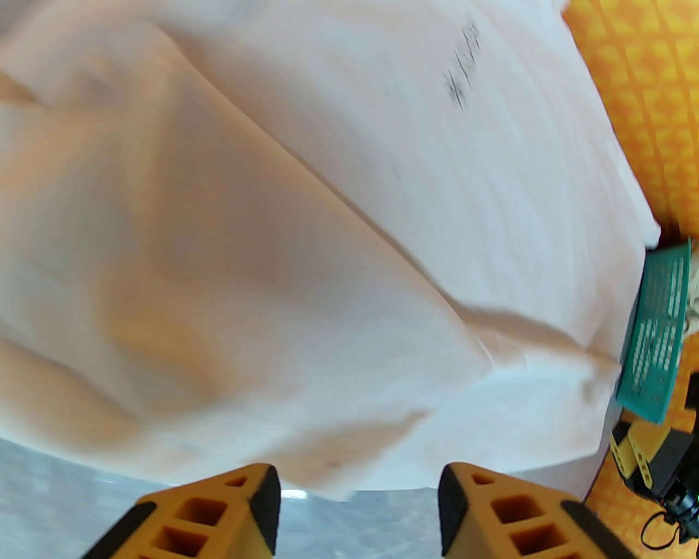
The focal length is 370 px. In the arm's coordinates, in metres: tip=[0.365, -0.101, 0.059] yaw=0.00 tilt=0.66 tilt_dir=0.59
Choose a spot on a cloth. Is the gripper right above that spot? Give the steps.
Cloth: at (343, 243)
Spot straight below the gripper: (263, 401)
Offset right in the image ≈ 0.036 m
Offset up in the image ≈ 0.057 m
Image right, in the arm's axes = (cos(yaw), sin(yaw)) = (cos(0.00), sin(0.00)) = (1.000, 0.000)
Image up, in the arm's axes = (-sin(yaw), cos(yaw)) = (0.000, 1.000)
Move = offset right × image right + offset up × image up = 0.036 × (1.000, 0.000) + 0.057 × (0.000, 1.000) = (0.036, 0.057) m
New position = tip + move = (0.365, -0.101) + (0.036, 0.057) = (0.401, -0.044) m
Length of the move = √(0.036² + 0.057²) = 0.067 m
Lined up (within 0.02 m)? 0.067 ≥ 0.02, so no
